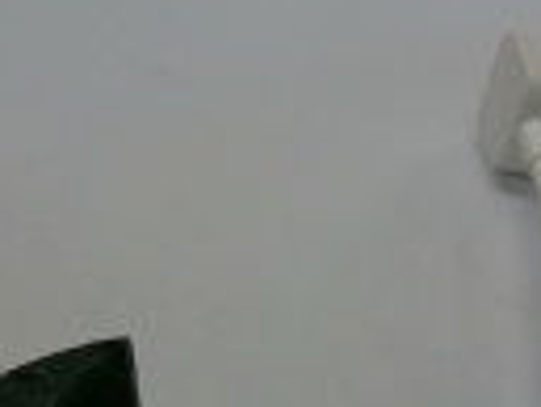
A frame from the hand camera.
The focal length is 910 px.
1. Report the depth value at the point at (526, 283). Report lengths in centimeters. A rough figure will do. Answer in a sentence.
Along the camera's viewing axis, the point at (526, 283) is 25 cm out.
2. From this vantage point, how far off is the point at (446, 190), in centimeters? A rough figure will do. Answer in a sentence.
Looking through the camera, the point at (446, 190) is about 29 cm away.
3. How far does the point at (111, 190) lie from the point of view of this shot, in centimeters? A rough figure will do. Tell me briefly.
The depth of the point at (111, 190) is 34 cm.
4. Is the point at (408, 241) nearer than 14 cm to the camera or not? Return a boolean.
False
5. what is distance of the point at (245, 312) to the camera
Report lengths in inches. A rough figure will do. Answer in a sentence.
Along the camera's viewing axis, the point at (245, 312) is 11 in out.
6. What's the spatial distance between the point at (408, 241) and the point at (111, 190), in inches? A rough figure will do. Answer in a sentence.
The point at (111, 190) lies at a distance from the point at (408, 241) of about 5 in.
